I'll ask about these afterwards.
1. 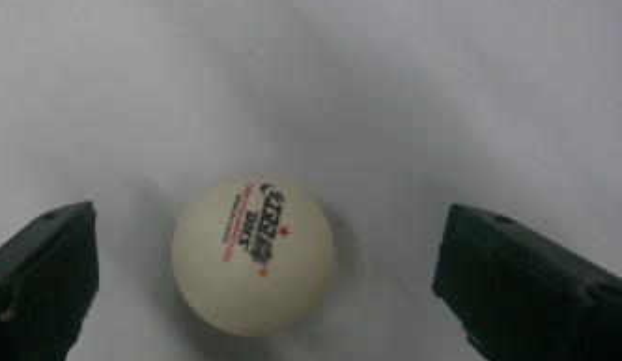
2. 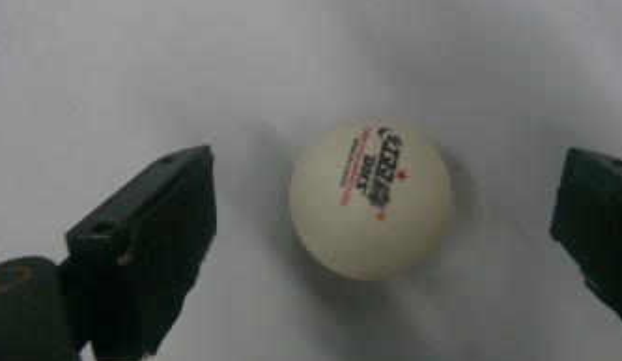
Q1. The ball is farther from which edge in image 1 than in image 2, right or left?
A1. Right.

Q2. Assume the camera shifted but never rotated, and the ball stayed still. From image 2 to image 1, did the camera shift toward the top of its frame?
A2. Yes.

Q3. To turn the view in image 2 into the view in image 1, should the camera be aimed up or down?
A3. Up.

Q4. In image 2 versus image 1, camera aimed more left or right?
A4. Left.

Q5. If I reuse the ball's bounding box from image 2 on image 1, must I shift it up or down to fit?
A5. Down.

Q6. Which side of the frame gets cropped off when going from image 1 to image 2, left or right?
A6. Right.

